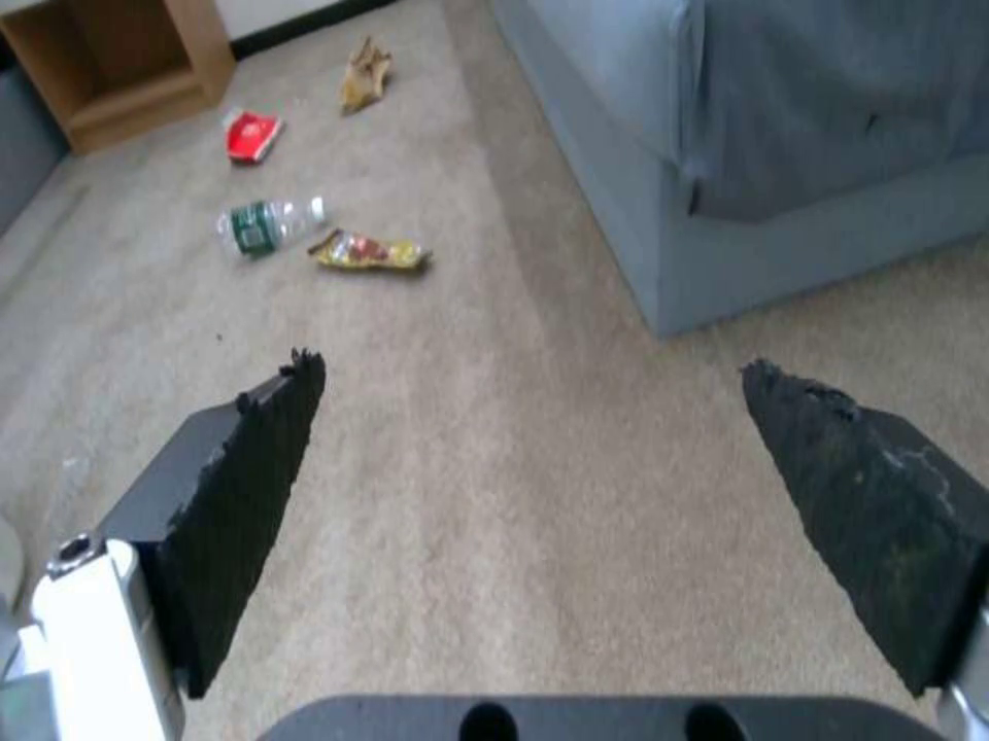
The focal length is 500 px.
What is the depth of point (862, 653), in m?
0.351
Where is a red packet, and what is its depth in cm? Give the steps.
Location: (251, 132)
Endpoints: (226, 133), (273, 143)
Size in pixels = sqrt((273 - 226)**2 + (143 - 133)**2) = 48 px
Physical size ~ 10.3 cm
Distance from the camera = focal length * physical size / size in pixels = 500 * 10.3 / 48 = 107.3 cm
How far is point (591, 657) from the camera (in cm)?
38.5
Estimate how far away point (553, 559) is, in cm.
43.6
